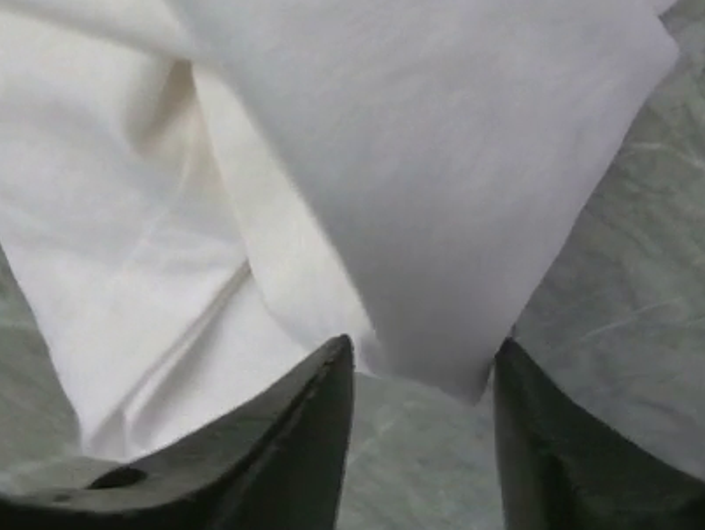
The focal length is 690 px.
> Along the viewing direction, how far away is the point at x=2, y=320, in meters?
0.220 m
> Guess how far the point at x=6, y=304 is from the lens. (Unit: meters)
0.218 m
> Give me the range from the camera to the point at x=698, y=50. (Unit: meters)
0.168 m
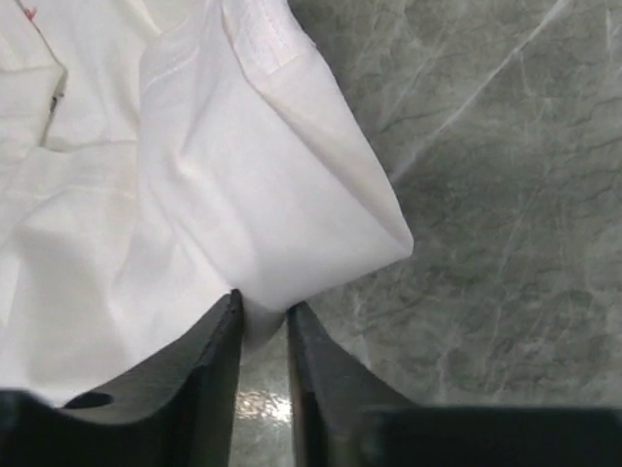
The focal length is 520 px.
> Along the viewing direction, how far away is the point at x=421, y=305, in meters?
0.242 m
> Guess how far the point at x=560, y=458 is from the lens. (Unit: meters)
0.032 m
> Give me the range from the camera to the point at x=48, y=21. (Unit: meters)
0.241 m
